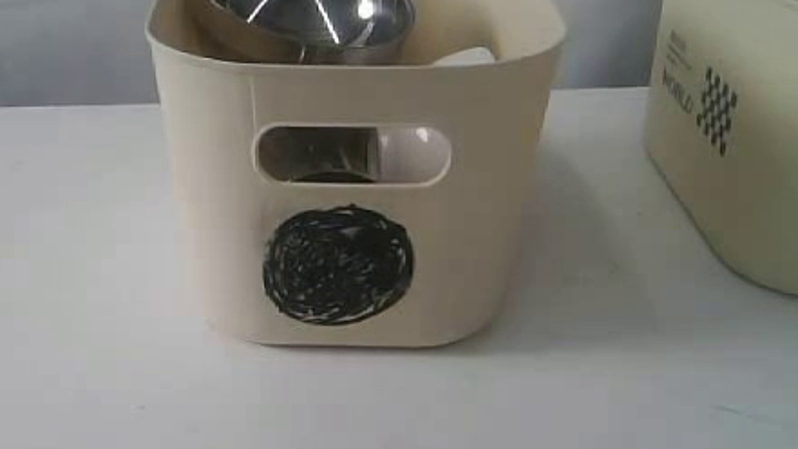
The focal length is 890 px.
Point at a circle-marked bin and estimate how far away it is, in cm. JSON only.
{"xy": [395, 265], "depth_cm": 37.9}
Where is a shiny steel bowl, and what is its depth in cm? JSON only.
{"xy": [279, 2], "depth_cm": 47.9}
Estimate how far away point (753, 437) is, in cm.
37.5
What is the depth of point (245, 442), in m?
0.374
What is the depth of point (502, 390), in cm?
40.1
